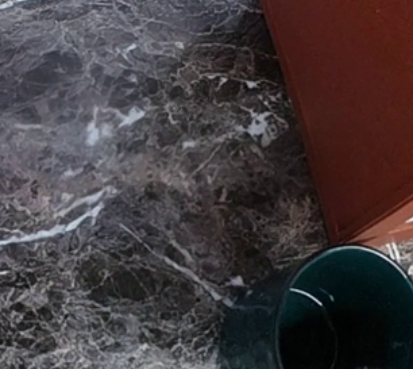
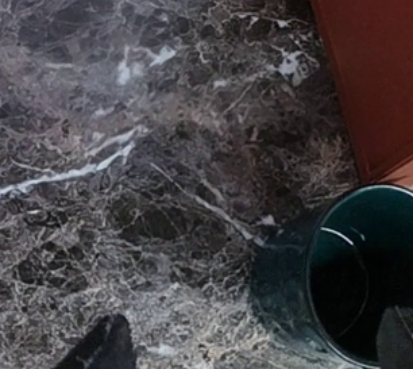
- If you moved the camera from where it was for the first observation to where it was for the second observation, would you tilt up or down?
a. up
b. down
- b
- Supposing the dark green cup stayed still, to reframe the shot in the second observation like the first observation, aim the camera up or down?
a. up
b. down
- a
